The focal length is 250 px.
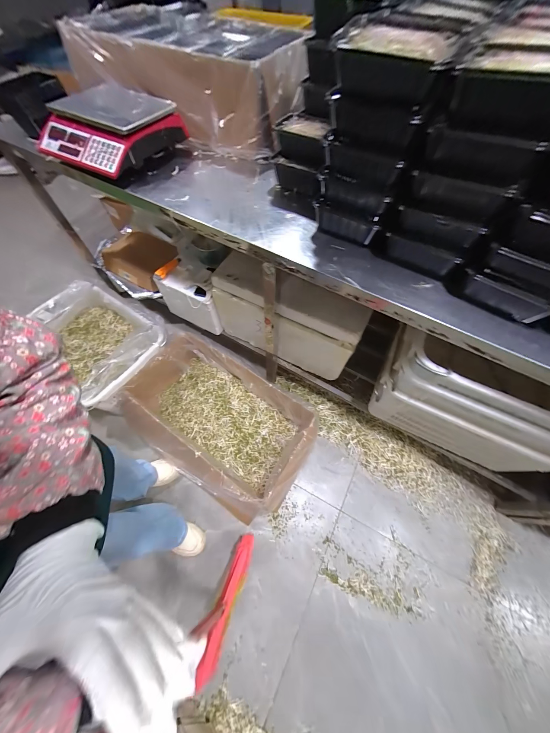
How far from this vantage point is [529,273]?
46.0 cm

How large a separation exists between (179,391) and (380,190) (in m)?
1.096

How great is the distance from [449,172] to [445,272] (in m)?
0.191

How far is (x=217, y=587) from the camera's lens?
899 millimetres

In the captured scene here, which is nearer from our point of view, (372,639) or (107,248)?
(372,639)

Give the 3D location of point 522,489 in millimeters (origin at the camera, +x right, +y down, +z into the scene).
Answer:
(893, 443, 900)

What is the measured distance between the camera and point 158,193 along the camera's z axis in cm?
69.8

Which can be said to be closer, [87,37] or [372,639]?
[87,37]

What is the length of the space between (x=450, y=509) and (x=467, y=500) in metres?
0.094

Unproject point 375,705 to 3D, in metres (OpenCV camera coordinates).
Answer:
(0.319, 1.077, 0.790)

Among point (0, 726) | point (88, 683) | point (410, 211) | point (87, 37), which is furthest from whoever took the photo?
point (87, 37)

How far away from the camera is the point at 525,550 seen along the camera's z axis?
990 mm

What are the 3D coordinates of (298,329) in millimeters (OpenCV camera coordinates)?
(86, -134, 892)

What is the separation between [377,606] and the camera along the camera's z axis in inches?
35.85

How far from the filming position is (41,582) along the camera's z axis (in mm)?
198

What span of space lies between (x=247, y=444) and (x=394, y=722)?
40.42 inches

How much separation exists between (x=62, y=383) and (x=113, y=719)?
28.8 centimetres

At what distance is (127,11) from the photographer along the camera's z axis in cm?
83.6

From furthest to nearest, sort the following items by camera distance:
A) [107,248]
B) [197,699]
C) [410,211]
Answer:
[107,248]
[197,699]
[410,211]

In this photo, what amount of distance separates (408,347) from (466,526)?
882 mm

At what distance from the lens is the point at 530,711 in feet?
2.560

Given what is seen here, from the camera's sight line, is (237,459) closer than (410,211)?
No

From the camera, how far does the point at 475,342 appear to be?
501 millimetres
